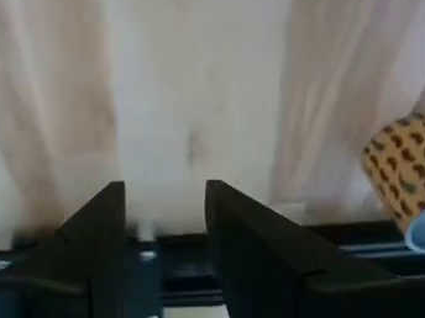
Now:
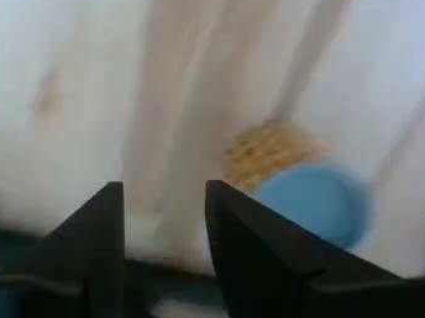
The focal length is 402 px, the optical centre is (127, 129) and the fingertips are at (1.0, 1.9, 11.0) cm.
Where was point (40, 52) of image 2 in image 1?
[181, 123]
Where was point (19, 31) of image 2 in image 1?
[159, 113]
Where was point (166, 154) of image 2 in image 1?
[309, 167]
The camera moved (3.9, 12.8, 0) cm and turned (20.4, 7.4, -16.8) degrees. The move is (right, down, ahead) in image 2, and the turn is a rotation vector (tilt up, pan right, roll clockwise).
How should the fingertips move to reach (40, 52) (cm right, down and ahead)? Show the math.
In image 1: (181, 123)
Lens distortion: small
Without the rotation = (181, 123) rotated by (-20.4, -7.4, 16.8) degrees = (108, 279)
Shift in y = 279 - 52 = 227 px
Pixels from centre = 279 - 129 = 150 px
Depth = (focal length * move down - pixels from centre * move ahead) / shift = (402 * 12.8 - 150 * 0) / 227 = (5145.6 - 0) / 227 = 5145.6 / 227 = 22.7 cm
Right of the camera = (x - centre x) * depth / focal length = (40 - 127) * 22.7 / 402 = -4.9 cm
Down from the camera = (y - centre y) * depth / focal length = (52 - 129) * 22.7 / 402 = -4.3 cm
From the fingertips = (right, down, depth) - fingertips = (-4.9, -4.3, 22.7) - (1.0, 1.9, 11.0) = (-5.9, -6.2, 11.7) cm
Between the fingers? no
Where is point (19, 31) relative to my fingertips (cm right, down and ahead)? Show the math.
In image 1: (159, 113)
Lens distortion: small
Without the rotation = (159, 113) rotated by (-20.4, -7.4, 16.8) degrees = (89, 261)
Shift in y = 261 - 31 = 230 px
Pixels from centre = 261 - 129 = 132 px
Depth = (focal length * move down - pixels from centre * move ahead) / shift = (402 * 12.8 - 132 * 0) / 230 = (5145.6 - 0) / 230 = 5145.6 / 230 = 22.4 cm
Right of the camera = (x - centre x) * depth / focal length = (19 - 127) * 22.4 / 402 = -6.0 cm
Down from the camera = (y - centre y) * depth / focal length = (31 - 129) * 22.4 / 402 = -5.5 cm
From the fingertips = (right, down, depth) - fingertips = (-6.0, -5.5, 22.4) - (1.0, 1.9, 11.0) = (-7.0, -7.4, 11.4) cm
Between the fingers? no
